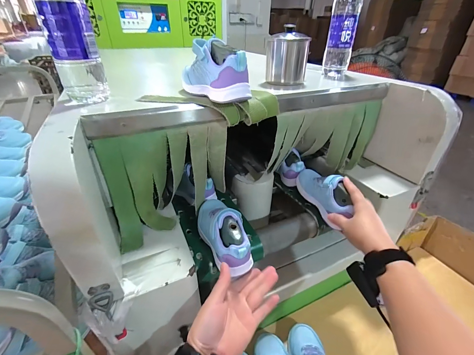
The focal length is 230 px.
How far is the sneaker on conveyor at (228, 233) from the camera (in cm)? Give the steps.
Edge pixels: (211, 198), (237, 277)
Actual span parallel to the image plane ≈ 15.4 cm
Apparent span = √((237 − 211)² + (277 − 198)²) = 83 px
Depth = focal length × actual span / apparent span = 230 × 15.4 / 83 = 42.7 cm
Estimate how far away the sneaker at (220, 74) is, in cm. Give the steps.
Edge pixels: (182, 73), (248, 73)
Actual span parallel to the image plane ≈ 10.9 cm
Apparent span = 248 − 182 = 66 px
Depth = focal length × actual span / apparent span = 230 × 10.9 / 66 = 38.0 cm
